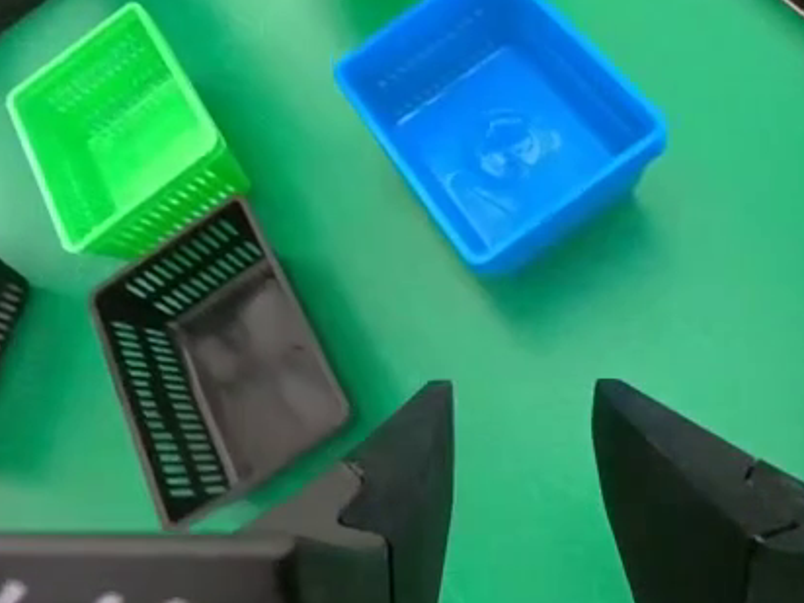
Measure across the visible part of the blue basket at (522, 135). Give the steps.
Actual size ≈ 12.8 cm
Edges: (411, 180), (594, 46)
Apparent size = √((594 - 411)² + (180 - 46)²) = 227 px
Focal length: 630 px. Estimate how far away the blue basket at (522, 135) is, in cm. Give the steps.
Distance from the camera = focal length · actual size / apparent size = 630 · 12.8 / 227 = 35.5 cm
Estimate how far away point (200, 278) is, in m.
0.393
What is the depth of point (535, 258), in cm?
36.2
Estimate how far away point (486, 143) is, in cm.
38.2
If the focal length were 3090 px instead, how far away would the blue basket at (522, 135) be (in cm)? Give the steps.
Distance from the camera = focal length · actual size / apparent size = 3090 · 12.8 / 227 = 174.2 cm
